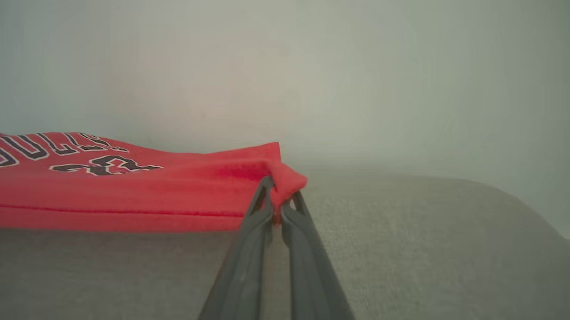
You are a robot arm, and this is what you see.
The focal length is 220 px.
Who is nearer to the camera, point (446, 309) or point (187, 32)? Reply in plain English. Answer: Point (446, 309) is nearer.
What is the distance between the camera and point (181, 24) in cm? Reply in plain English. Answer: 31.3 centimetres from the camera.
Give the depth of point (255, 13) relative to the camera. Use cm. Reply in plain English. Answer: About 29.4 centimetres.
How far apart are point (255, 13) and point (337, 51) in real space, point to point in cm? Reply in plain English. Answer: ~12.5 centimetres
distance camera point (388, 71)
Use cm. Reply in plain English. Answer: Point (388, 71) sits about 31.0 centimetres away.
How far are point (446, 309) and point (335, 55) from each other in cm? Reply in plain English. Answer: The distance is about 30.5 centimetres.
